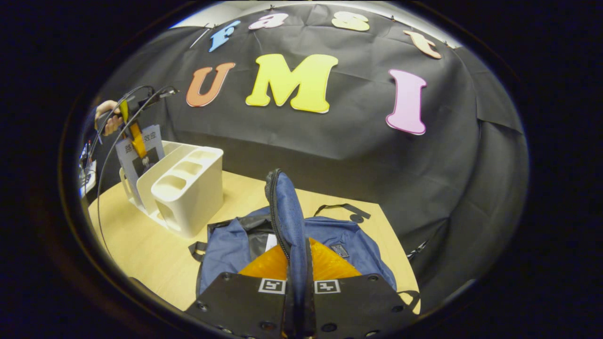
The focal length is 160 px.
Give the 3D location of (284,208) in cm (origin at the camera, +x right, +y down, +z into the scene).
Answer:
(-1.7, 3.8, 14.0)

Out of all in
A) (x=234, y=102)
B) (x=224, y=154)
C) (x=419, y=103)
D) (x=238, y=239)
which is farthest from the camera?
(x=224, y=154)

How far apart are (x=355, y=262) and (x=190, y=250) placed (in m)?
0.384

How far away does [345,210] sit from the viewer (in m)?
0.559

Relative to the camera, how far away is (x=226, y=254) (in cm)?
24.8

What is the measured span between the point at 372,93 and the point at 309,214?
21.91 inches

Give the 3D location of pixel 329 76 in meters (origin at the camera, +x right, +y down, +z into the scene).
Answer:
(0.103, -0.422, 0.459)

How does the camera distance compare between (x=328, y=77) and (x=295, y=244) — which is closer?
(x=295, y=244)

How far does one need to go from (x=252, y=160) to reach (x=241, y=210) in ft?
0.909

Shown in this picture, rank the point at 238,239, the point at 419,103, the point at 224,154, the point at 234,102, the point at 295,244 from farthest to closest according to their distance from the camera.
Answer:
the point at 224,154, the point at 234,102, the point at 419,103, the point at 238,239, the point at 295,244

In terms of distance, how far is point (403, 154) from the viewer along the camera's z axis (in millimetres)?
492

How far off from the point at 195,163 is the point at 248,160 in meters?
0.311

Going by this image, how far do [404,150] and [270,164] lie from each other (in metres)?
0.553

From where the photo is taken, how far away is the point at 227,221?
0.335 m

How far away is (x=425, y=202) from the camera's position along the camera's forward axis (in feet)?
1.686

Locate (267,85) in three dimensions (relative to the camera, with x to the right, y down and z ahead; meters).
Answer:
(-0.146, -0.416, 0.517)

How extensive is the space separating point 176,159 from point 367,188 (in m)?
0.752

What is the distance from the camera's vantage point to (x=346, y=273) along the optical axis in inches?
2.87

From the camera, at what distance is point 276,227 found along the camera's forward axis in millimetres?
127

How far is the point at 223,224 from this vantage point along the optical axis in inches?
12.59

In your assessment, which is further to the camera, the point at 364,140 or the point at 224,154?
the point at 224,154

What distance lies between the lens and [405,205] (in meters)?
0.565

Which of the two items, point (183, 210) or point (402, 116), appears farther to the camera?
point (402, 116)
